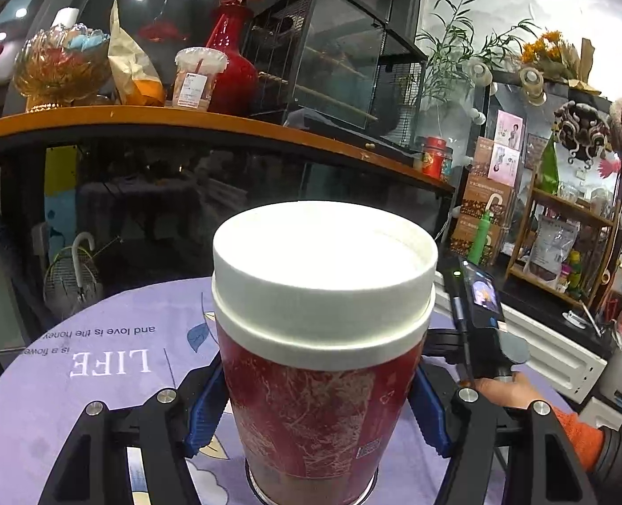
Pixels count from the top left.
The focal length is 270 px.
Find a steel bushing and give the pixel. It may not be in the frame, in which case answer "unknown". unknown
What's the depth of point (377,203) in this frame? (Unit: inches) Reply in plain English. The camera is 54.0 inches from point (377,203).
At which pixel can you see a white lid, and how far away, in inches? It may not be in the frame, in which case answer "unknown". (321,341), 2.2 inches
Where in the image do you see an orange-edged counter, and how far from the camera (in inches)? It may not be in the frame, in which case answer "unknown". (185,122), 14.3 inches
